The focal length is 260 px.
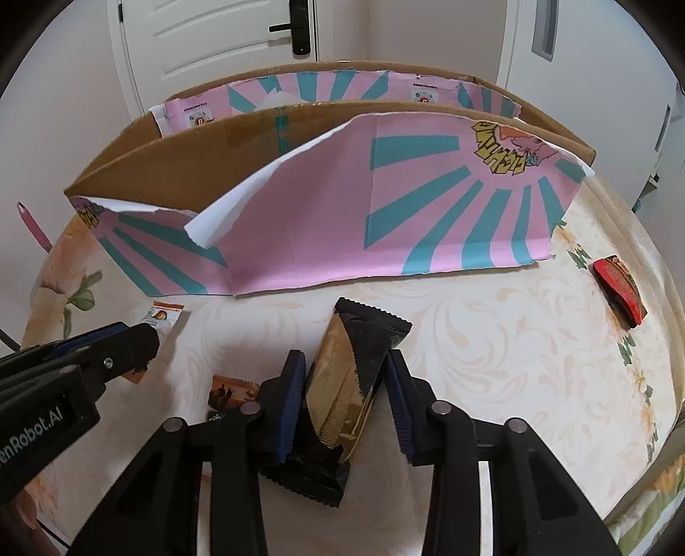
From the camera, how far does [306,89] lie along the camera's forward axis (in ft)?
0.61

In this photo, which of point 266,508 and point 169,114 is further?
point 169,114

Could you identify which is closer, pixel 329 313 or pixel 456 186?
pixel 456 186

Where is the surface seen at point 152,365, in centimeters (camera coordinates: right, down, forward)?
(-11.6, 4.5, 12.5)

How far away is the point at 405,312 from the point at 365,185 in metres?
0.07

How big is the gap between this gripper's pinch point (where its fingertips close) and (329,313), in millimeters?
31

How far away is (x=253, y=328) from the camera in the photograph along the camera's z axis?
0.14 m

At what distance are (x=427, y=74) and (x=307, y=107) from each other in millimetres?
201

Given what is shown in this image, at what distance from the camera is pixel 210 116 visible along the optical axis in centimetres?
18.9

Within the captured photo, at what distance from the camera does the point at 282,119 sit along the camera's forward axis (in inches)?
3.03

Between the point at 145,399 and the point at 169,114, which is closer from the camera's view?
the point at 145,399

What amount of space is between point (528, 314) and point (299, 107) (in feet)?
0.56

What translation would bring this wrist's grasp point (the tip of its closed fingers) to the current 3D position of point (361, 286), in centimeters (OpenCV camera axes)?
(1.0, -4.0, 2.6)

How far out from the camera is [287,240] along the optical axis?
0.411 feet

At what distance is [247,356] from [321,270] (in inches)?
2.47

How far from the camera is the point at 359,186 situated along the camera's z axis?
4.13 inches

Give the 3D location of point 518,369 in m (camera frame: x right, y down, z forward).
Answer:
(0.100, 0.044, 0.121)

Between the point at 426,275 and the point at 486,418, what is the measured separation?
93mm

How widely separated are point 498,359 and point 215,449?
0.14 m

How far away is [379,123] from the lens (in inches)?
3.15

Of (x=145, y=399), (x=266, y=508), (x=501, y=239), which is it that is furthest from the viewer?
(x=501, y=239)

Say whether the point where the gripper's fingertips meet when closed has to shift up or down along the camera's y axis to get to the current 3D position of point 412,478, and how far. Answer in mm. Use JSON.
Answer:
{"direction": "down", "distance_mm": 47}

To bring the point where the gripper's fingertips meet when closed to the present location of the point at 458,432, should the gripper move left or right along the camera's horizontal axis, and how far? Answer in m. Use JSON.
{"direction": "right", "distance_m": 0.033}

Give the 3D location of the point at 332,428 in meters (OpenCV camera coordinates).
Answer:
(-0.004, 0.055, 0.096)

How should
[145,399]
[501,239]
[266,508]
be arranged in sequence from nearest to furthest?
[266,508]
[145,399]
[501,239]

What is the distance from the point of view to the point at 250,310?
14.7 cm

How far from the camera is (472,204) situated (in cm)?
12.0
